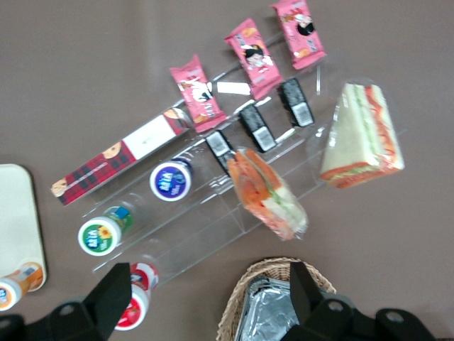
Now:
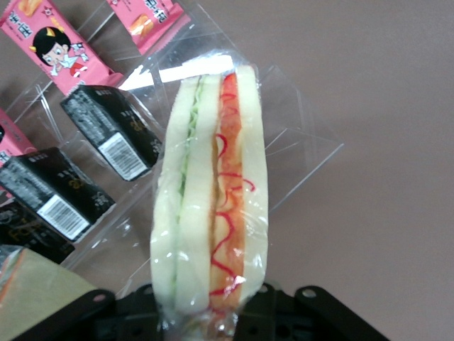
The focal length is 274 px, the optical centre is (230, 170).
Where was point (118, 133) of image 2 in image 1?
[304, 102]
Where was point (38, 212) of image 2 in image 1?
[253, 133]
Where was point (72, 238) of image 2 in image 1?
[264, 150]
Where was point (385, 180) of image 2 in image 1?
[411, 173]
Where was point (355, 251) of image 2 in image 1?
[384, 216]
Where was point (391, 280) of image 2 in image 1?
[404, 242]
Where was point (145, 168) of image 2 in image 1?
[311, 121]
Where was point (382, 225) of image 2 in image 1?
[404, 202]
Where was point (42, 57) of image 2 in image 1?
[246, 59]
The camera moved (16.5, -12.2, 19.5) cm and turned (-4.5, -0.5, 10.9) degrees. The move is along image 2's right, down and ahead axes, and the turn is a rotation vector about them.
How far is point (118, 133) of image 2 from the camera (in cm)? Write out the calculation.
Same point in image 1: (304, 102)
Lens distortion: small
Corrected for the turn = (304, 102) rotated by (4.5, 0.5, -10.9) degrees = (292, 65)
Shift in x = 292 - 118 = 174 px
Pixels from centre = 292 - 230 = 62 px
Depth = (focal length · move right - pixels from centre · move ahead) / shift = (274 · 16.5 - 62 · 19.5) / 174 = (4521 - 1209) / 174 = 3312 / 174 = 19.0 cm
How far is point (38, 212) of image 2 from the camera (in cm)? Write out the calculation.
Same point in image 1: (253, 133)
Lens distortion: small
Corrected for the turn = (253, 133) rotated by (4.5, 0.5, -10.9) degrees = (246, 107)
Shift in x = 246 - 38 = 208 px
Pixels from centre = 246 - 230 = 16 px
Depth = (focal length · move right - pixels from centre · move ahead) / shift = (274 · 16.5 - 16 · 19.5) / 208 = (4521 - 312) / 208 = 4209 / 208 = 20.2 cm
